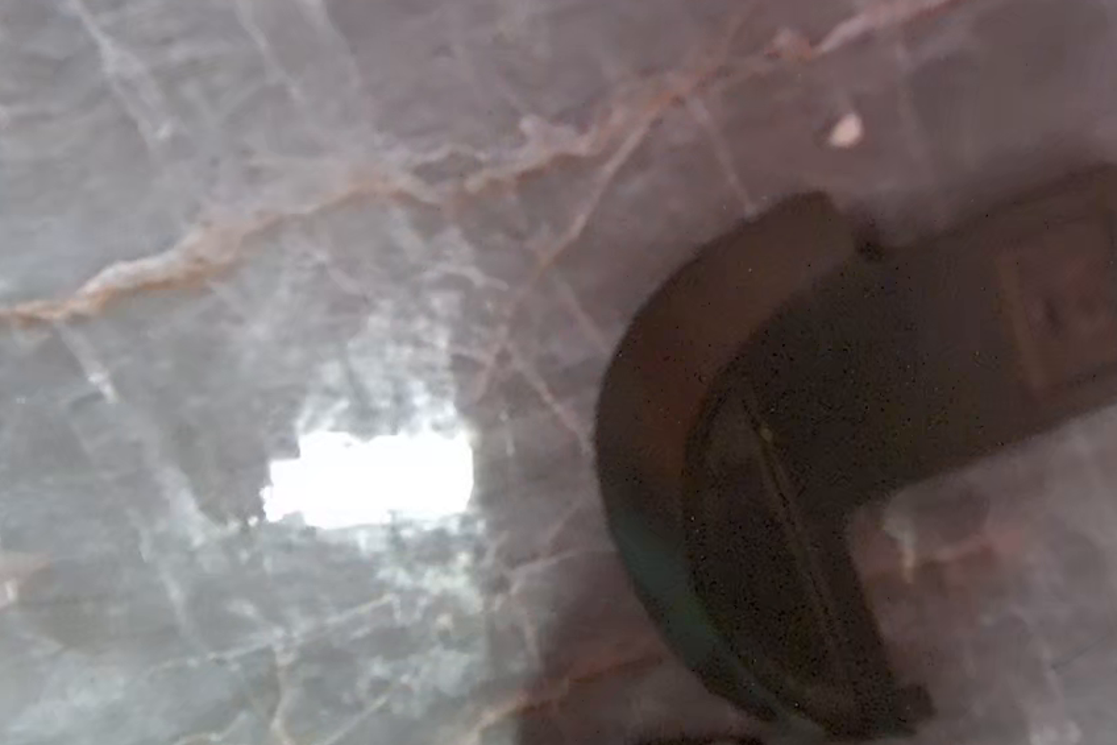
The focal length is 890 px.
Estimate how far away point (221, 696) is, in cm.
9.8
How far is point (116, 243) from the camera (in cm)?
8.2
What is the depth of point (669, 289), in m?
0.080
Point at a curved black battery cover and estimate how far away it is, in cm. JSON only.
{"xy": [821, 371], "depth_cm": 7.7}
